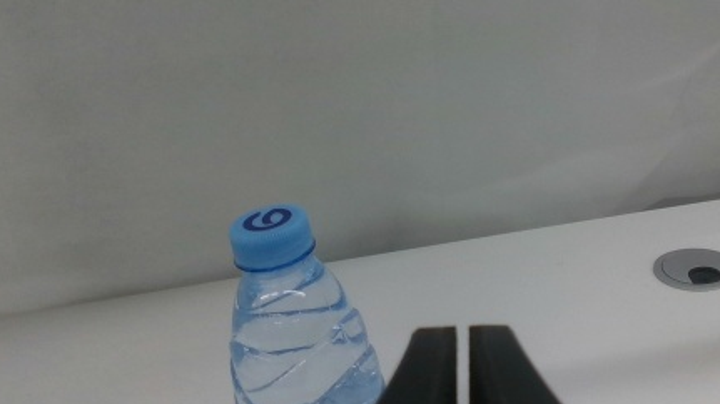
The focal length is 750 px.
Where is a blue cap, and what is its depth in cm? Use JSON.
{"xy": [269, 232], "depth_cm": 27.5}
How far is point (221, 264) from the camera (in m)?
0.616
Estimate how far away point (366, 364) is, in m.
0.315
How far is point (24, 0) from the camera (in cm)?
51.7
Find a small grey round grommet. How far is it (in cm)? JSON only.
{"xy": [690, 269], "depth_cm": 53.1}
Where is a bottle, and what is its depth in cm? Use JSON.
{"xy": [308, 379], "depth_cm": 28.9}
